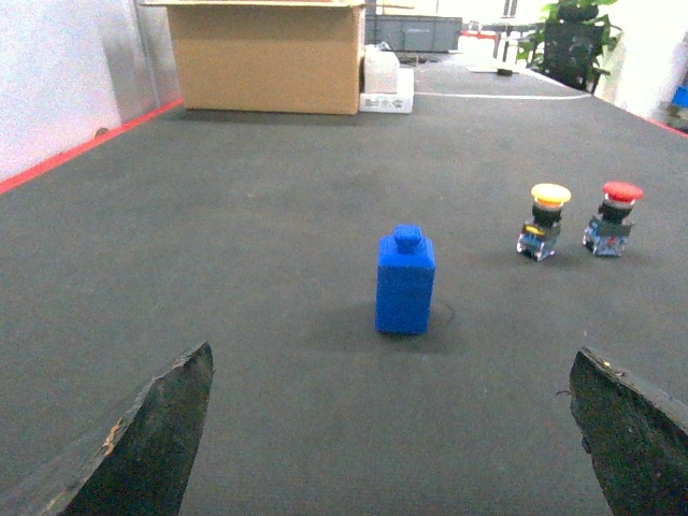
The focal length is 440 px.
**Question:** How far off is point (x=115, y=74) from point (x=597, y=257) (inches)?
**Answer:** Approx. 41.9 in

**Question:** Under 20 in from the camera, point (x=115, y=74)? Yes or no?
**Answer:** No

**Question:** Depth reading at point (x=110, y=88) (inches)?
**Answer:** Approx. 38.6 in

